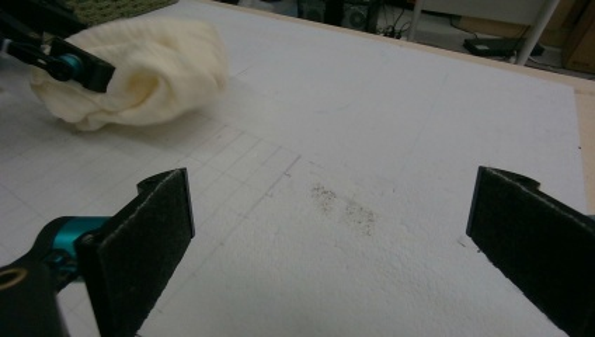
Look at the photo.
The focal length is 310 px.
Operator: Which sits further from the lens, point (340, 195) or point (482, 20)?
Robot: Point (482, 20)
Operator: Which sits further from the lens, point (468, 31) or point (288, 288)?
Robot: Point (468, 31)
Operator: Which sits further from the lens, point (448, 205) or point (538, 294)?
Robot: Point (448, 205)
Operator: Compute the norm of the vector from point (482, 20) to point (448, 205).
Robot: 95.0 inches
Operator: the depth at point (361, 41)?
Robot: 16.4 inches
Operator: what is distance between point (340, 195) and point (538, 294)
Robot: 5.8 inches
